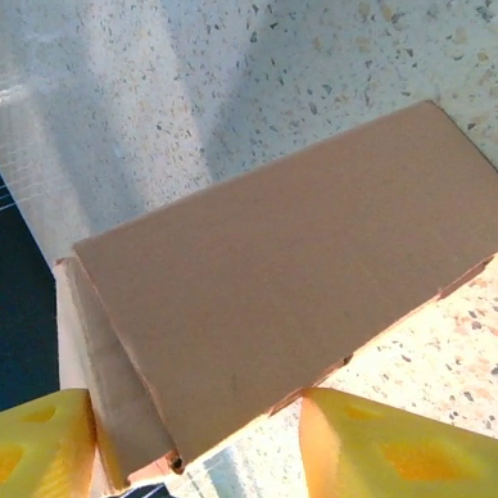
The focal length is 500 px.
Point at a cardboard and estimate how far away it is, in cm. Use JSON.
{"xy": [225, 299], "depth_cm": 8.7}
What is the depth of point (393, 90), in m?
0.14
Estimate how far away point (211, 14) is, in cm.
19.0
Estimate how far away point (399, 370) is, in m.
0.18
